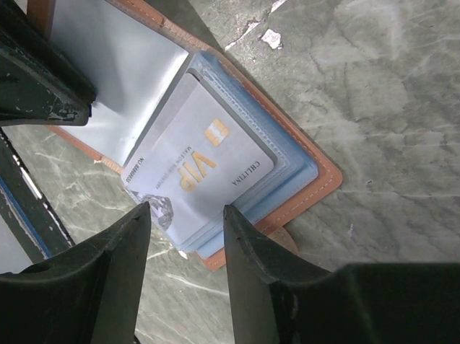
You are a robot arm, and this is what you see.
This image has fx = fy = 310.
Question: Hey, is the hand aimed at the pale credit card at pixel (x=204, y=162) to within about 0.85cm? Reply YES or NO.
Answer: NO

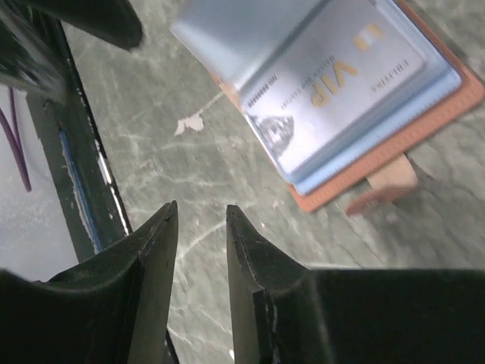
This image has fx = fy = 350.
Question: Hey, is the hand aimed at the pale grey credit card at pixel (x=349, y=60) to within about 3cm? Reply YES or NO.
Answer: NO

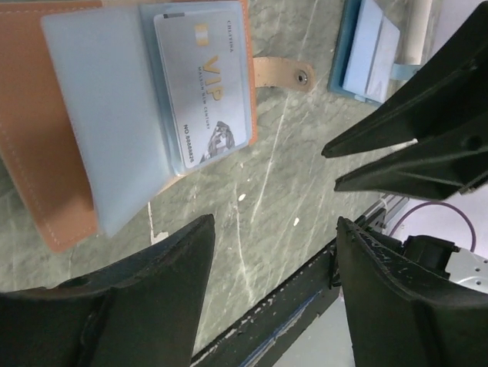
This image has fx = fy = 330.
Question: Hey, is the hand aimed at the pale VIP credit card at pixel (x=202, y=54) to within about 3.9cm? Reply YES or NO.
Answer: NO

